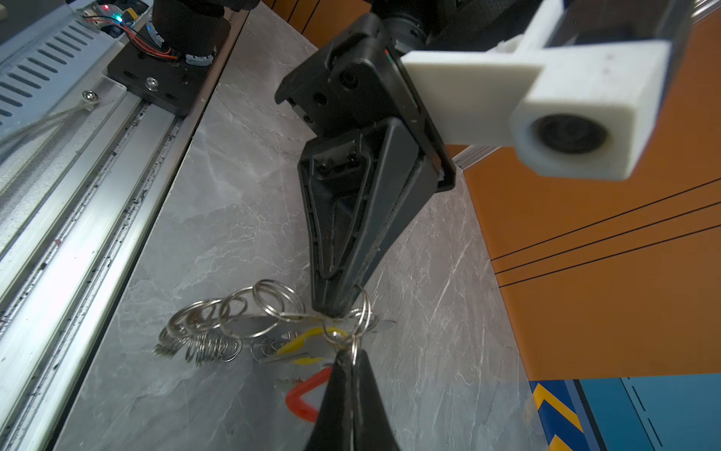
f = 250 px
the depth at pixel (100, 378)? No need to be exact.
16 cm
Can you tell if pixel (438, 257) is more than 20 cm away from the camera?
yes
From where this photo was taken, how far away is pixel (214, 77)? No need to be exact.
33 cm
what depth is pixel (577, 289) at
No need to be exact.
56 cm
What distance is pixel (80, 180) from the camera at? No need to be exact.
20 cm
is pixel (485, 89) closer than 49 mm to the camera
no
